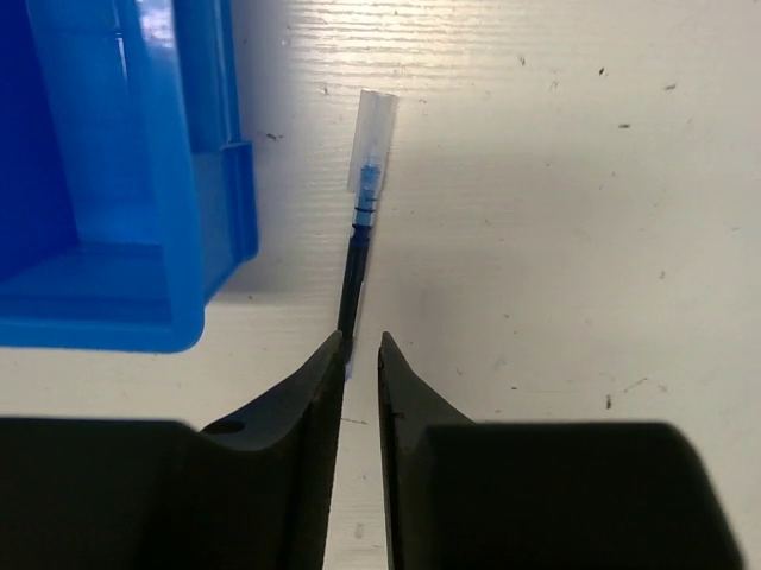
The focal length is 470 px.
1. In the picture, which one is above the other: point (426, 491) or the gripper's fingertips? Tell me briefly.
In the picture, the gripper's fingertips are above point (426, 491).
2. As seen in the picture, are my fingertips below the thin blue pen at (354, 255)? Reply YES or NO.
YES.
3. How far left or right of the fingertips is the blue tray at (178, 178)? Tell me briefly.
Approximately 4.9 centimetres left.
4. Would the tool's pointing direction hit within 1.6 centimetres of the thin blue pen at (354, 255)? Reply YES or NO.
NO
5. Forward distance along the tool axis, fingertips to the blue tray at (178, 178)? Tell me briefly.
2.3 centimetres.
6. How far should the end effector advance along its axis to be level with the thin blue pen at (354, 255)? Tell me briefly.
Approximately 7.0 centimetres.
